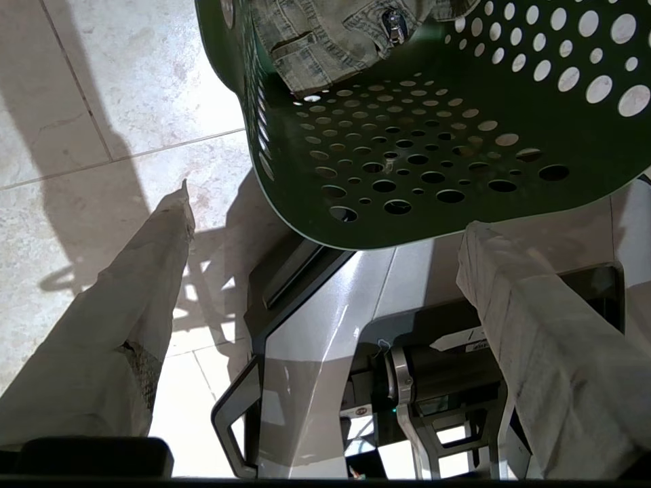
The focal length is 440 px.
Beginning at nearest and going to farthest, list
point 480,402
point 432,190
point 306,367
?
1. point 432,190
2. point 306,367
3. point 480,402

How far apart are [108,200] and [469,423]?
57.9cm

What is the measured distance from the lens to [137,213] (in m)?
0.598

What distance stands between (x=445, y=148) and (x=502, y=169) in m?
0.053

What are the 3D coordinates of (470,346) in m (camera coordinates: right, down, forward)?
(0.151, 0.107, 0.473)

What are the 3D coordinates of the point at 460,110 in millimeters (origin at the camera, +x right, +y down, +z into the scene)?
(129, -129, 438)

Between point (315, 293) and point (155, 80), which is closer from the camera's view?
point (315, 293)

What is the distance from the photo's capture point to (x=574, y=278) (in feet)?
1.464

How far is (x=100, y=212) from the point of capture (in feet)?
1.921

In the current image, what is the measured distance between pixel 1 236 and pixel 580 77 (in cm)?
69.6

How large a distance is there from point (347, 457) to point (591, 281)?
366 millimetres

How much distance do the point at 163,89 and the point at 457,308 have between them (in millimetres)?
418

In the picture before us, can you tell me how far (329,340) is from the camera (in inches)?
16.31

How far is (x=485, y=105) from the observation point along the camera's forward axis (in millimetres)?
427

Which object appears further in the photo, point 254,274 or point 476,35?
point 254,274

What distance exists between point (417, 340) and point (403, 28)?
0.305 meters

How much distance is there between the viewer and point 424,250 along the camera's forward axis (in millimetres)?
376

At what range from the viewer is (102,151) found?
544 mm

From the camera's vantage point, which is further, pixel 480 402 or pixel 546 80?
pixel 480 402

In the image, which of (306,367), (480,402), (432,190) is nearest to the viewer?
(432,190)

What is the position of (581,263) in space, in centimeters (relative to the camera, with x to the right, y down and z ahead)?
(24.0, 1.9, 43.4)

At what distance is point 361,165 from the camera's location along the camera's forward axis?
1.206 feet

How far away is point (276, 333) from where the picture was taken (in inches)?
16.73
